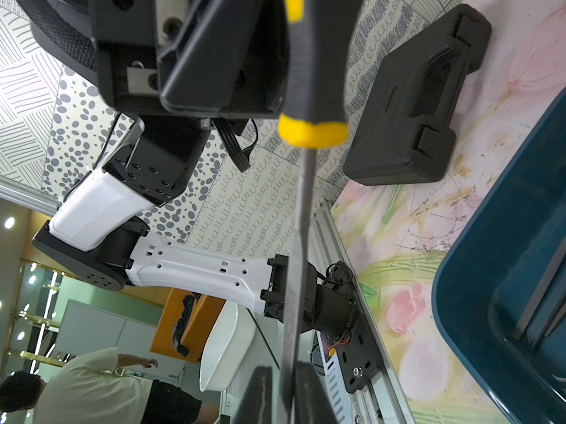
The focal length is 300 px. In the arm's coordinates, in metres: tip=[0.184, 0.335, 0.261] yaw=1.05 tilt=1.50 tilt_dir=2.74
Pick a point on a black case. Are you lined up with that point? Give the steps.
Black case: pixel (404, 141)
Spot straight below the gripper: right of the image
Gap right in the image ≈ 0.032 m (as if seen from straight overhead; perspective puts the point's pixel left of the landing spot)
Gap up in the image ≈ 0.342 m
Image right, in the arm's axes = (cos(yaw), sin(yaw)) = (cos(1.05), sin(1.05)) = (0.498, 0.867)
Image up, in the arm's axes = (-sin(yaw), cos(yaw)) = (-0.867, 0.498)
Move = gap right * image right + gap up * image up = 0.032 * (0.498, 0.867) + 0.342 * (-0.867, 0.498) = (-0.281, 0.198) m
New position = tip + move = (0.184, 0.335) + (-0.281, 0.198) = (-0.097, 0.533) m
Distance to move = sqrt((-0.281)^2 + 0.198^2) = 0.344 m
Lined up (within 0.02 m)? 0.344 >= 0.02, so no
